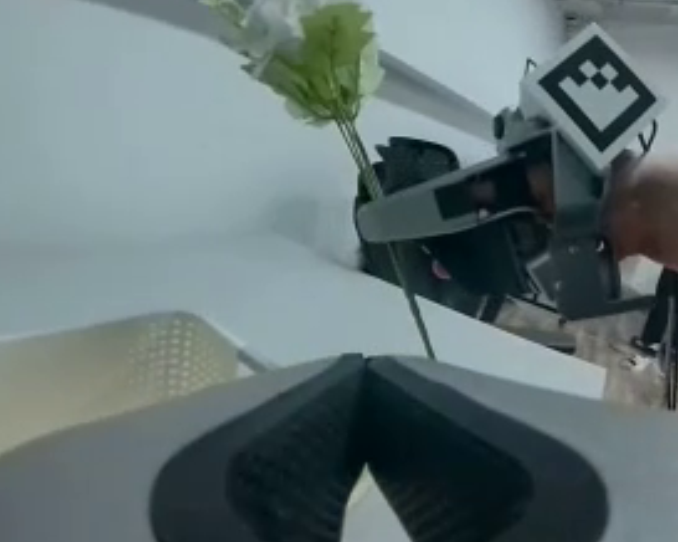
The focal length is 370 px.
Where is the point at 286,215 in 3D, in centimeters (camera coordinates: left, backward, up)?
(20.2, -142.7, 21.0)

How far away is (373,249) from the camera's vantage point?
100.6 cm

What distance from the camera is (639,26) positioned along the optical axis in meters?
2.790

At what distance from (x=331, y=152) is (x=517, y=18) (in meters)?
2.040

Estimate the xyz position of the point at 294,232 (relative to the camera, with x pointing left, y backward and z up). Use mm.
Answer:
(178, -1486, 149)

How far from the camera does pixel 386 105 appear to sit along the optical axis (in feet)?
5.353

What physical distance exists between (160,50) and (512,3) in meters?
2.472

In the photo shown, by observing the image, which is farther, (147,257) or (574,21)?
(574,21)

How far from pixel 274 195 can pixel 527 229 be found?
121.9 centimetres

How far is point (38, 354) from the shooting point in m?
0.280

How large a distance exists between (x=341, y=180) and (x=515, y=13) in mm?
2020

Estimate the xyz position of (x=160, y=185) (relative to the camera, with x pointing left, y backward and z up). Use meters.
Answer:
(0.526, -1.029, 0.232)

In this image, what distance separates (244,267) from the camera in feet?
2.949

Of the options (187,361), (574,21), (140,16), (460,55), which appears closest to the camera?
(187,361)

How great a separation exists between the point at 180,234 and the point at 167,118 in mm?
361

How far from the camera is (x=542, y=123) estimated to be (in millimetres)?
180

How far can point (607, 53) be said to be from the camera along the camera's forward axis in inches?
6.09

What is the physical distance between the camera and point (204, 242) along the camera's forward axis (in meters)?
1.015

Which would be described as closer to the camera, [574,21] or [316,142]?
[316,142]

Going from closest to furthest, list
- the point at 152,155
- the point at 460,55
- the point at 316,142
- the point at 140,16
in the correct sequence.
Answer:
the point at 140,16 → the point at 152,155 → the point at 316,142 → the point at 460,55

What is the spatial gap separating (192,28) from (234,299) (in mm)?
786

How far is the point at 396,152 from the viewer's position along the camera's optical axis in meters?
1.093

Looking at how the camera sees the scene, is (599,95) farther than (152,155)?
No
